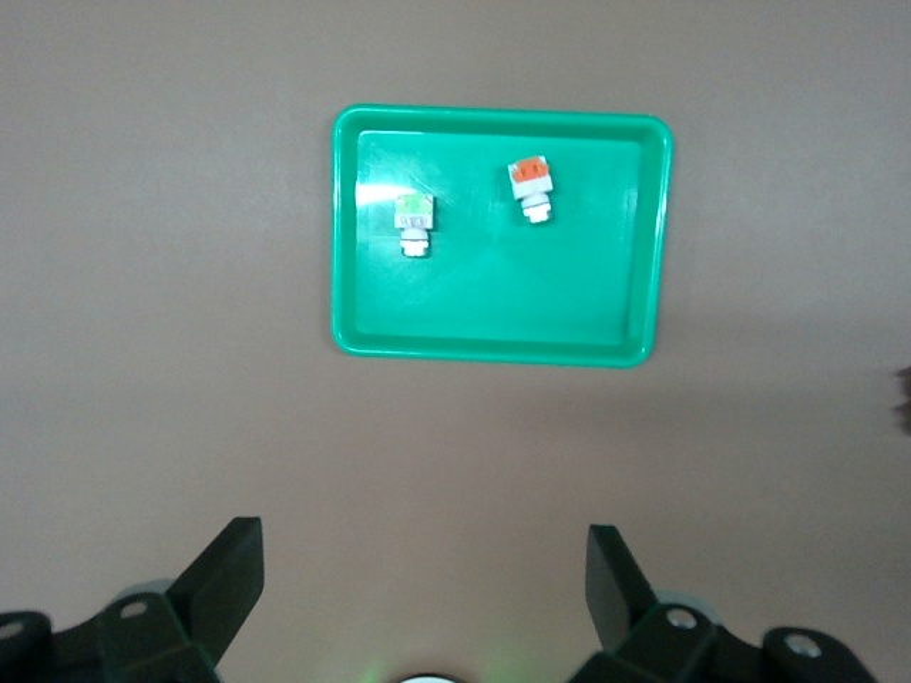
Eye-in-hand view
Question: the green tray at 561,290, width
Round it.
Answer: 33 cm.

